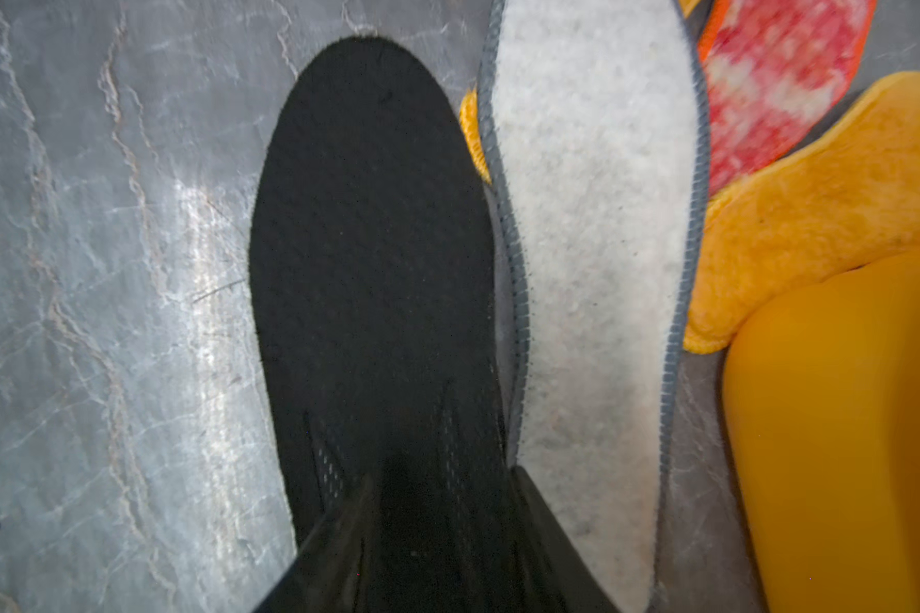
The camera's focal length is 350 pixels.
Prompt: Poking the black insole seen at (372, 229) so it drifts away from the felt insole seen at (592, 115): left or right side, as the camera sees it?
Response: right

Prompt: An instruction says 'move ___ from the felt insole seen at (592, 115) to reach the red-orange speckled insole seen at (782, 61)' in the camera's view. Which word would make it wrong, right or left?
Response: left

Prompt: Loading items starting from the right side of the image, is the black insole seen at (372, 229) loaded after or before the red-orange speckled insole seen at (782, 61)?
Response: after

